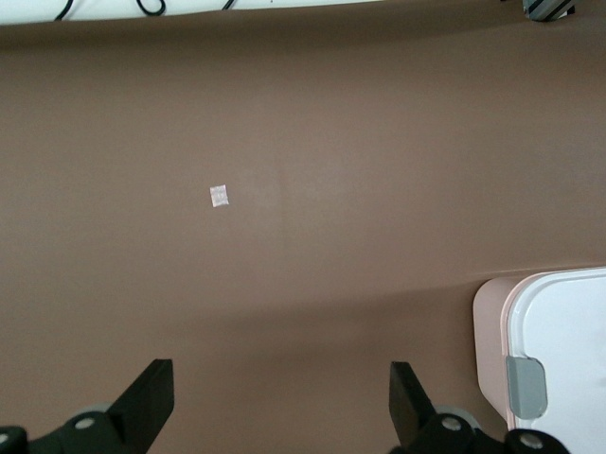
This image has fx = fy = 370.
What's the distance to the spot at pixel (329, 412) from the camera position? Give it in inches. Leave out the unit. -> 21.7
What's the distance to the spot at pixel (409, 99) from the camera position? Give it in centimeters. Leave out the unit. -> 55.3
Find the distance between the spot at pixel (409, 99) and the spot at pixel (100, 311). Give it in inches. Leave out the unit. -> 22.2
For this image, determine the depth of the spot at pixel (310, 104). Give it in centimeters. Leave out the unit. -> 55.0
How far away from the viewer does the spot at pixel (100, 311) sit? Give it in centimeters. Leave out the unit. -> 54.5
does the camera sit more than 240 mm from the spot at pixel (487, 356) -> yes
